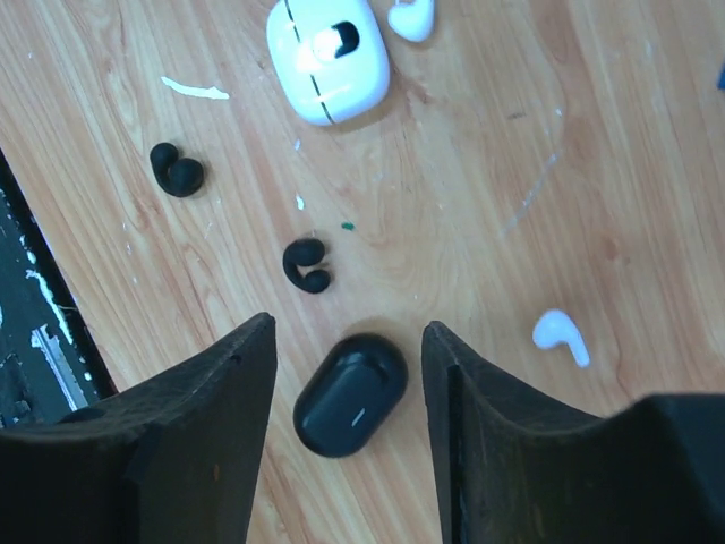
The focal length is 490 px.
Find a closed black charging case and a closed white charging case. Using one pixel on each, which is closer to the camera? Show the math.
Closed black charging case: at (350, 394), depth ≈ 22.0 cm
Closed white charging case: at (329, 59), depth ≈ 19.0 cm
Comparison: 19.0 < 22.0
Closer: closed white charging case
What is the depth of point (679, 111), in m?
0.196
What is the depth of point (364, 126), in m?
0.217
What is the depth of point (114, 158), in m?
0.238
